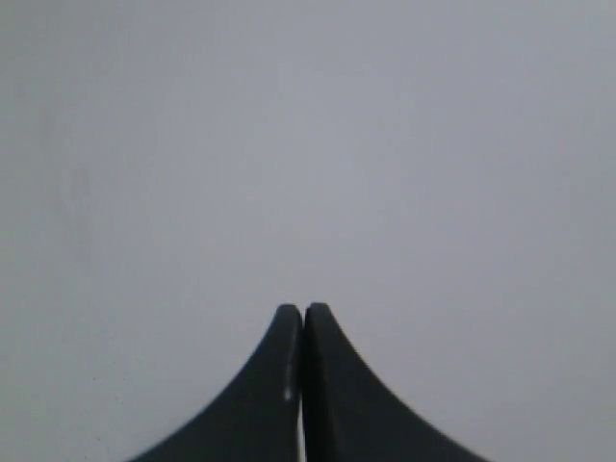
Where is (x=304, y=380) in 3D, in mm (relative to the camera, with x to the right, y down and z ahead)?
(0, 36, 102)

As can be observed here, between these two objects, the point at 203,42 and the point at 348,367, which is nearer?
the point at 348,367

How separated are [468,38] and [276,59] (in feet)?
0.498

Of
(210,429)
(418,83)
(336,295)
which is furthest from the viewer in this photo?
(418,83)

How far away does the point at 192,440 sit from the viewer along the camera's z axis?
6.3 cm

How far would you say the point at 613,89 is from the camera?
1.233 ft

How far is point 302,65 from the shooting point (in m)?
0.360

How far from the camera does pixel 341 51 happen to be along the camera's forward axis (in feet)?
1.195

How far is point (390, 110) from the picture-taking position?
0.359 m

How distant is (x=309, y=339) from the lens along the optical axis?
9.9 cm

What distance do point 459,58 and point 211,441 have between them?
1.204 ft

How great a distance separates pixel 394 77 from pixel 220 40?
13.4 cm

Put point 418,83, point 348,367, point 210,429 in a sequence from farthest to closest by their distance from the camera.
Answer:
point 418,83 → point 348,367 → point 210,429

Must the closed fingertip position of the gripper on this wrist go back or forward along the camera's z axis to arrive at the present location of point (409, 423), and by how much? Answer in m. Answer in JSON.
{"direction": "back", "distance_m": 0.050}

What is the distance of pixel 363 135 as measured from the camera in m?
0.354

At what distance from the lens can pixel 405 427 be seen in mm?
68

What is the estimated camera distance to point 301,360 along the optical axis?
0.099 meters

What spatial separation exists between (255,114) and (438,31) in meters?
0.159

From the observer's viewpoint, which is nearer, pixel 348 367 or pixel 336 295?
pixel 348 367

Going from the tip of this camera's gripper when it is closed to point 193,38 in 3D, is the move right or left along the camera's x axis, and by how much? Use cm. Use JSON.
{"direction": "left", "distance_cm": 8.3}

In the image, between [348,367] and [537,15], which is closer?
[348,367]

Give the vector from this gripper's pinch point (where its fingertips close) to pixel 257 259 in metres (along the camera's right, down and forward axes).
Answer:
(-0.034, 0.002, 0.211)

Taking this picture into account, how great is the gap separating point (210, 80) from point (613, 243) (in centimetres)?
32.0

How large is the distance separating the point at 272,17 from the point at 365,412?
344 mm

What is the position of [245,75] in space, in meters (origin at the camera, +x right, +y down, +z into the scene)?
(-0.045, -0.101, 0.355)

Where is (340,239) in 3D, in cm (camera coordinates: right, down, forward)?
(2.4, 2.0, 33.8)

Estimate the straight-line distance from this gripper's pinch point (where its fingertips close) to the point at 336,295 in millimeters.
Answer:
213
